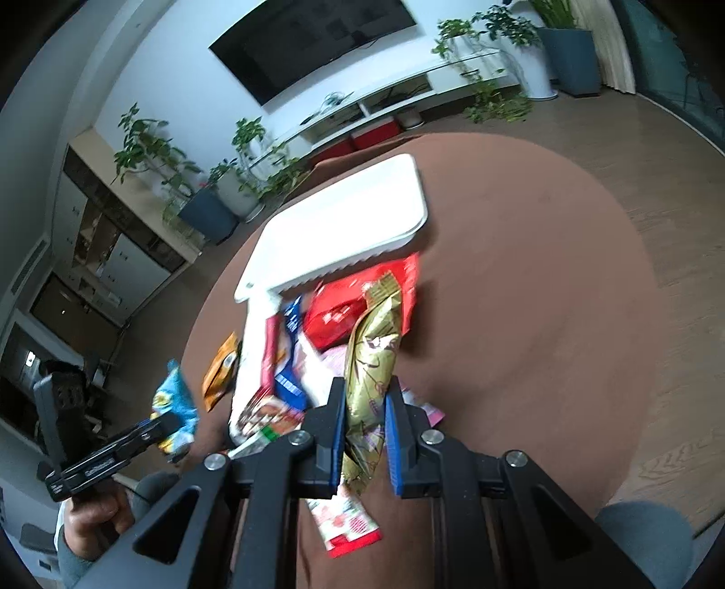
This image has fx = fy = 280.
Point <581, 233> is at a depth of 18 cm.
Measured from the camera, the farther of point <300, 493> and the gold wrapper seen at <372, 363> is the gold wrapper seen at <372, 363>.
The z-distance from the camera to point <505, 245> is 22 cm.
